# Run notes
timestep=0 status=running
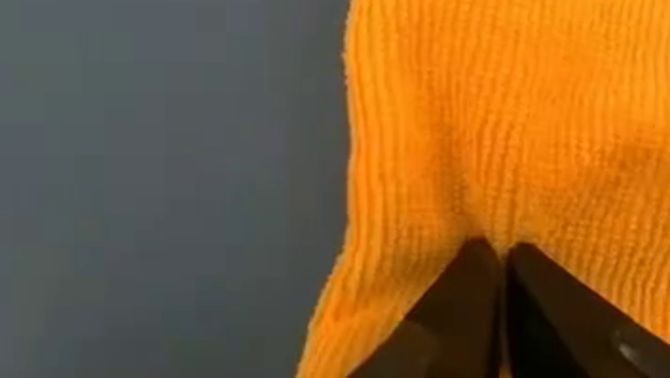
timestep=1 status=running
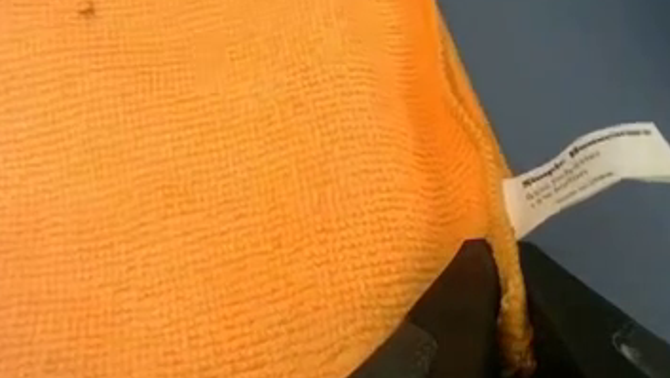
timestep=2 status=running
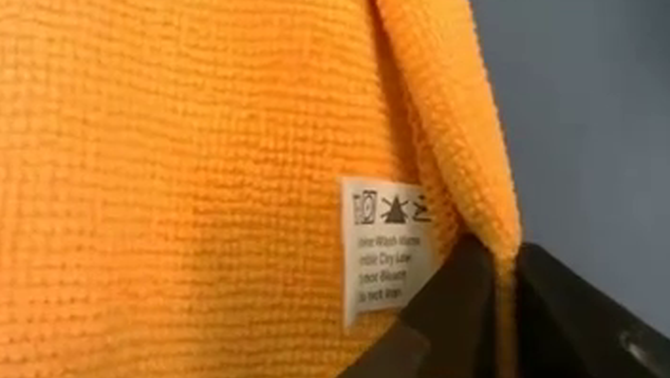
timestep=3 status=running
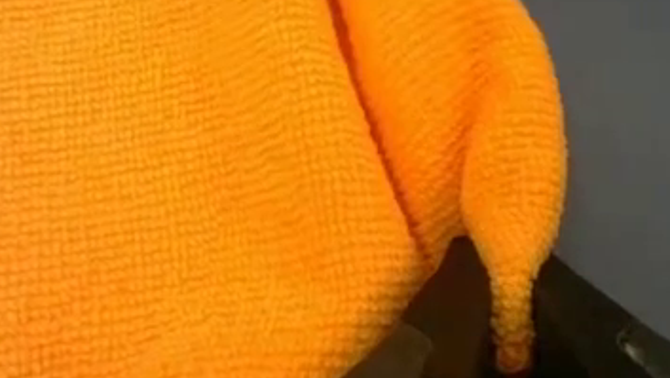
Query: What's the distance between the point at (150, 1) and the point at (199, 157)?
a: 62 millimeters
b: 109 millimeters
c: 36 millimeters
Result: c: 36 millimeters
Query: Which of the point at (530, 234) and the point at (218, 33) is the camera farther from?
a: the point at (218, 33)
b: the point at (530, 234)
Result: a: the point at (218, 33)
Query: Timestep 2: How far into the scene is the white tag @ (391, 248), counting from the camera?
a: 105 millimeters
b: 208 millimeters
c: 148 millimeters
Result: a: 105 millimeters
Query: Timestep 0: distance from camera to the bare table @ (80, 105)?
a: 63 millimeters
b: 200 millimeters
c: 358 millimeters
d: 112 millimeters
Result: d: 112 millimeters
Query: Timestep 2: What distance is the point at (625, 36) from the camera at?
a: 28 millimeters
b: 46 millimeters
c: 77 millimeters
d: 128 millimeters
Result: d: 128 millimeters
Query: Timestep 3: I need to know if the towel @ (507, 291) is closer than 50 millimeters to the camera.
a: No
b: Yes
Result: a: No
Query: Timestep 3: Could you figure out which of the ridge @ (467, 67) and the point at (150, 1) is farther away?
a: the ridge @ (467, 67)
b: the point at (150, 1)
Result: b: the point at (150, 1)
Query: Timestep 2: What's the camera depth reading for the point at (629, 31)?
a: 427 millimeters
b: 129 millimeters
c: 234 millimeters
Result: b: 129 millimeters
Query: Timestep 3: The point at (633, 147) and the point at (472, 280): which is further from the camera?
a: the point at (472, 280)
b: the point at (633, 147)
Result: b: the point at (633, 147)
